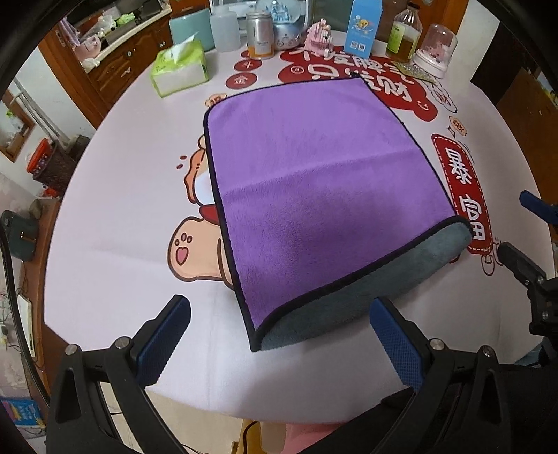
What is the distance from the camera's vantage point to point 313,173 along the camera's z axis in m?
0.229

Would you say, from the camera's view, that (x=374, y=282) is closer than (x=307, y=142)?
Yes

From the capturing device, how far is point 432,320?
0.180 m

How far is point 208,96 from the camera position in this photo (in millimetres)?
289

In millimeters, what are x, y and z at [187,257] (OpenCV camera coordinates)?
(-93, 21, 207)

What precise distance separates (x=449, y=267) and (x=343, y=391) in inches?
7.37

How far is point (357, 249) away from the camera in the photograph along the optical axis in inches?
7.95

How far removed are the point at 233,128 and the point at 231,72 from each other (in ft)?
0.602

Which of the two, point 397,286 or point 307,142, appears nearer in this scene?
point 397,286

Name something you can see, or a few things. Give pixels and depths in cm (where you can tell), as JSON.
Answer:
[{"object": "purple towel", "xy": [314, 182], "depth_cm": 22.5}, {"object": "green tissue box", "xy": [180, 68], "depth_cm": 25.5}, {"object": "can", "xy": [260, 37]}, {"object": "table", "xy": [105, 265], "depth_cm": 20.4}]

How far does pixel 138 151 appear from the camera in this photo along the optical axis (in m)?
0.257

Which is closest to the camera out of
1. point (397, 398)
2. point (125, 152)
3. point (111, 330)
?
point (397, 398)

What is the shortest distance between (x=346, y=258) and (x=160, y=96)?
16.29 inches

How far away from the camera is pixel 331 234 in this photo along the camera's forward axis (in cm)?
20.7

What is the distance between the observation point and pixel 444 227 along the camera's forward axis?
0.635 ft

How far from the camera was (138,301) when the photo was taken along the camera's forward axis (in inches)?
7.57

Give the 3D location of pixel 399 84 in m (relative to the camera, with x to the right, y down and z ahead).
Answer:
(0.254, -0.317, 0.310)

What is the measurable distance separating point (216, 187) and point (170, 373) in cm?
20.9
